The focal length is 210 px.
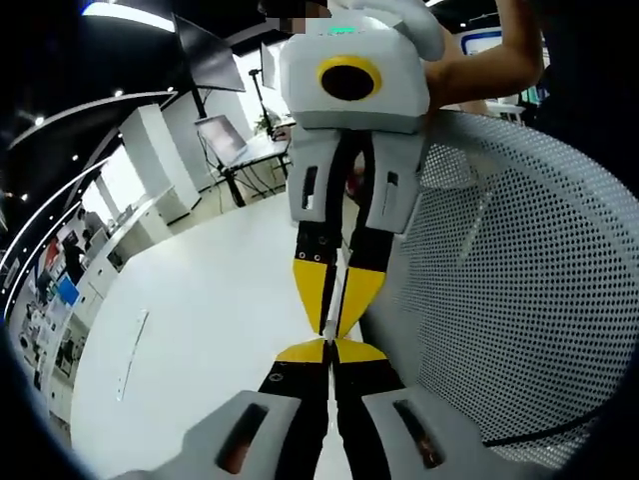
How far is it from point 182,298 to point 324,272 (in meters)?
0.499

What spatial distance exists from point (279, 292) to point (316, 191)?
0.957 feet

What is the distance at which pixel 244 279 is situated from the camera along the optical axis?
17.37 inches

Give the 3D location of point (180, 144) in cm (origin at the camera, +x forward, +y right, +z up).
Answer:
(369.2, -337.5, 223.2)

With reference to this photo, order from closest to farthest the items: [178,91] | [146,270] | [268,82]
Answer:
[146,270]
[268,82]
[178,91]

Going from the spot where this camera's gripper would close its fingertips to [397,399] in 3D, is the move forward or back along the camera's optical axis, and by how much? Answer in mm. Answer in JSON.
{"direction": "back", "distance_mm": 71}

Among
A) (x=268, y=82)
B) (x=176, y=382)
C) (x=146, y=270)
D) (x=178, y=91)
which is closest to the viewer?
(x=176, y=382)

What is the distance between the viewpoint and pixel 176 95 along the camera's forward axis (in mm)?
3039

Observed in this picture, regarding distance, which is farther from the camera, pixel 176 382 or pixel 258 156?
pixel 258 156

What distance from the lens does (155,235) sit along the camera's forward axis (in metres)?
2.502

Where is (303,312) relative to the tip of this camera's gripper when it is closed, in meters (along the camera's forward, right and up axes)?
(0.213, -0.035, -0.068)

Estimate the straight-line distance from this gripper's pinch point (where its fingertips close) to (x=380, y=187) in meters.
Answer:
0.092

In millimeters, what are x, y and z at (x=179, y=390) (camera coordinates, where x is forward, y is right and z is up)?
(244, -269, -275)

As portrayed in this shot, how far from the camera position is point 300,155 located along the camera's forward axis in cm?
13.1

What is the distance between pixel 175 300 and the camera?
44.8cm

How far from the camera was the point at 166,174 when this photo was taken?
3.178m

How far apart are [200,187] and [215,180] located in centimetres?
44.3

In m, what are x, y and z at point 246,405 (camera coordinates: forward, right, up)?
(0.048, -0.025, -0.052)

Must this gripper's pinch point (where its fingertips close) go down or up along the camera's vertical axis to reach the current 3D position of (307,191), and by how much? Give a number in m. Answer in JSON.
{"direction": "up", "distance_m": 0.083}

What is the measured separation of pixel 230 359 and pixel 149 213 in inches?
134.72

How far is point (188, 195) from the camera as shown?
3.774m

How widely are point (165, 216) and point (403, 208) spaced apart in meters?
4.881

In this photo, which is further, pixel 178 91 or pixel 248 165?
pixel 178 91

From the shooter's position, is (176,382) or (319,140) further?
(176,382)

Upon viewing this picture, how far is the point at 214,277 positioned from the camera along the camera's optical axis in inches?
18.77

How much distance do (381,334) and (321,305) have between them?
179mm

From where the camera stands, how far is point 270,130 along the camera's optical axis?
4.985 feet
